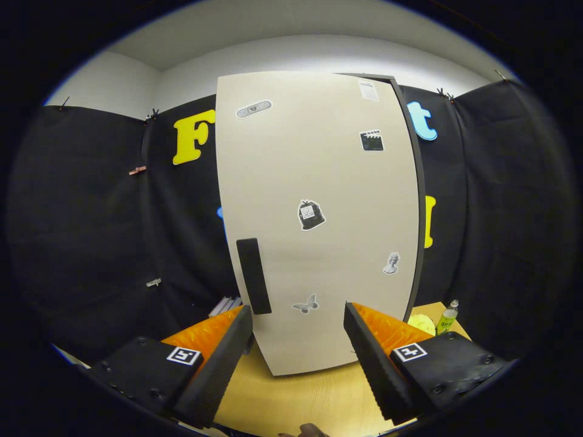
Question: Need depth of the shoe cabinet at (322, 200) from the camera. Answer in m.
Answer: 0.298

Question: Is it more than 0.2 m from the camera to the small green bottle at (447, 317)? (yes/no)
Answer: yes

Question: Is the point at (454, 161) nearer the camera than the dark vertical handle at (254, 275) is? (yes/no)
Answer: no

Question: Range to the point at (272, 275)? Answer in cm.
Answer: 30.5

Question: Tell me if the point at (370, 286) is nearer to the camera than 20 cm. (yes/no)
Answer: no

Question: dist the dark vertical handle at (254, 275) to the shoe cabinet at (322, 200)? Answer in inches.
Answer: 6.8

